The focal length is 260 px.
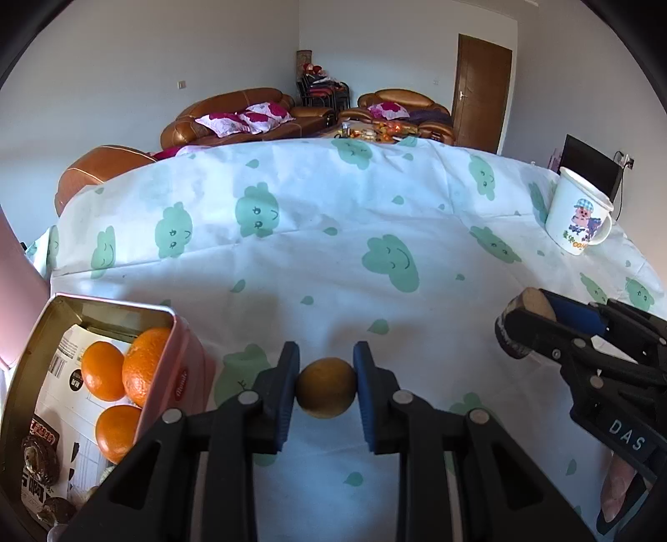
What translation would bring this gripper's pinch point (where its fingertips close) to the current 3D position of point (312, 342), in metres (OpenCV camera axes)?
(-0.008, 0.000, 0.020)

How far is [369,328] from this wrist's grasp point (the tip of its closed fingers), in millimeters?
40

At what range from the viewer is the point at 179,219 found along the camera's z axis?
230mm

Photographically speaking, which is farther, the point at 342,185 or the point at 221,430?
the point at 342,185

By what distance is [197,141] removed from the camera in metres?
1.761

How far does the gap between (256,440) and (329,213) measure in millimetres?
223

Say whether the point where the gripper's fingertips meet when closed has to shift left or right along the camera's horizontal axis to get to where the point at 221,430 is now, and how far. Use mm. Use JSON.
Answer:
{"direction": "left", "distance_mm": 30}

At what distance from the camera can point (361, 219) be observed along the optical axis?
0.249 meters

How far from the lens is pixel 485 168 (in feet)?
0.882

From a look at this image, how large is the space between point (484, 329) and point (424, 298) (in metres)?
0.051

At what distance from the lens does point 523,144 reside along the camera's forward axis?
93.69 inches

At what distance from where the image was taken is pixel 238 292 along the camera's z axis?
18.0cm

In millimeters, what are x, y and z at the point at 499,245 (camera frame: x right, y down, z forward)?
(185, -43, 225)

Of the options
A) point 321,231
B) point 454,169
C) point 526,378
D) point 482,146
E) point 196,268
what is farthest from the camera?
point 482,146

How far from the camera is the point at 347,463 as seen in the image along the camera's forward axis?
101 millimetres

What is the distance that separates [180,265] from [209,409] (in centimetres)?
13.9

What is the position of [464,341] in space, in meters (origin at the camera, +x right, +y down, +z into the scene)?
(0.092, 0.037, 0.149)

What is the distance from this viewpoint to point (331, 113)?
2949 millimetres

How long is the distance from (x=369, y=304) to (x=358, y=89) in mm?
4405

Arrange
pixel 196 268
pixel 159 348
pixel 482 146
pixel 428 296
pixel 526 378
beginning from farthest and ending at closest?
pixel 482 146
pixel 196 268
pixel 428 296
pixel 526 378
pixel 159 348

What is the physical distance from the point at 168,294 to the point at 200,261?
0.145ft

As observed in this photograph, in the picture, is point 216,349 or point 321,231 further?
point 321,231

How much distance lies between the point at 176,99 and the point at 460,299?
2.938m

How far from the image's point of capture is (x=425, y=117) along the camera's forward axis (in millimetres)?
2653

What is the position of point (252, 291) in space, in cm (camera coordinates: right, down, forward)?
(-5.4, 0.4, 18.0)

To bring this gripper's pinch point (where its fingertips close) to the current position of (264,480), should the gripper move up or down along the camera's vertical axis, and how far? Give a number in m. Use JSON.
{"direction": "down", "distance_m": 0.060}

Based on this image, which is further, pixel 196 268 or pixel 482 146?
pixel 482 146
